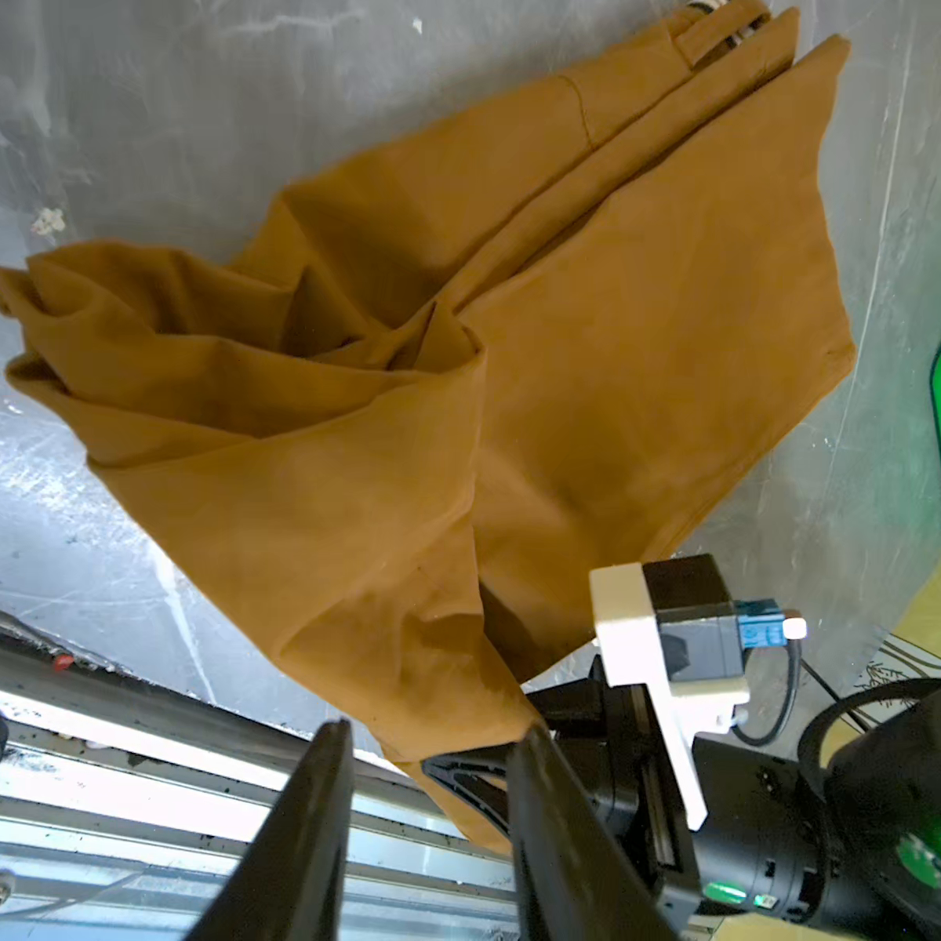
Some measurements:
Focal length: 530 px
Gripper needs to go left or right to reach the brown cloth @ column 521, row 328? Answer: right
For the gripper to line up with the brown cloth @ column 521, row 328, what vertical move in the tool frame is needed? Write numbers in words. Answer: up three centimetres
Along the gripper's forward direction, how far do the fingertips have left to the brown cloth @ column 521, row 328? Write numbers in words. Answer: seventeen centimetres
